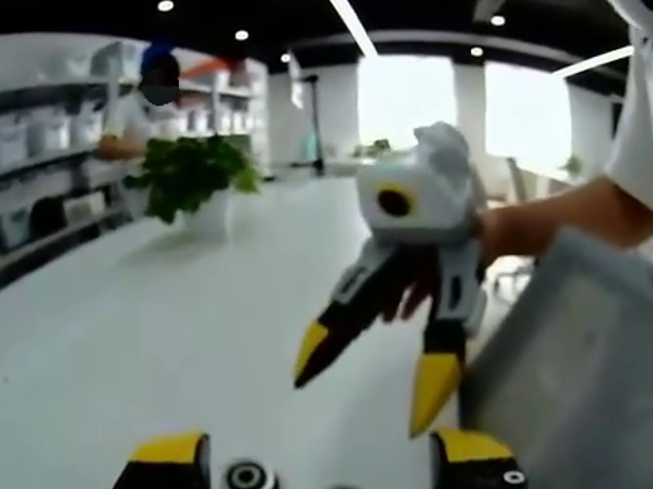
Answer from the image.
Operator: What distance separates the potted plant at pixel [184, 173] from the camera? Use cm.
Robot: 71.9
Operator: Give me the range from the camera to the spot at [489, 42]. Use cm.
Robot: 354.3
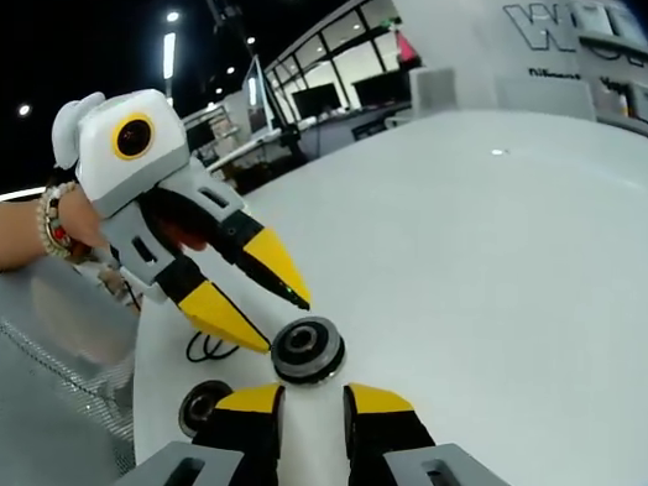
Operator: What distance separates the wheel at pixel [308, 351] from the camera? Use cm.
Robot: 13.3
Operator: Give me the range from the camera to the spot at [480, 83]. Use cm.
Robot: 146.8
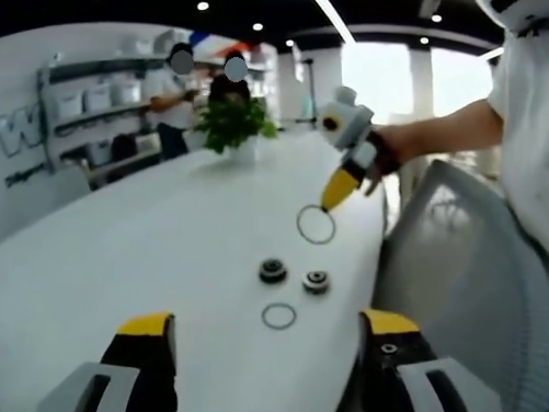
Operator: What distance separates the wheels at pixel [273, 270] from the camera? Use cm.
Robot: 34.7
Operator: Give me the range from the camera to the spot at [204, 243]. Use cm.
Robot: 45.6
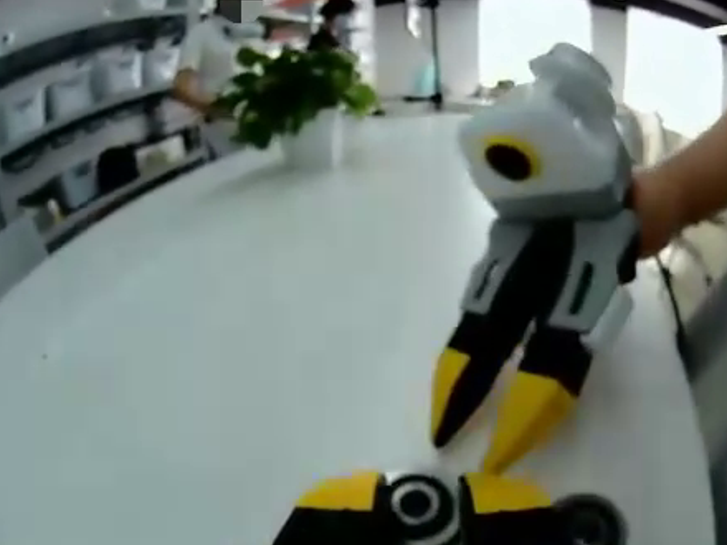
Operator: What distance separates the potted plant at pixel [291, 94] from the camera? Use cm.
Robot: 63.3
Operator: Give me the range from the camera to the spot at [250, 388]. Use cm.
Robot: 21.1
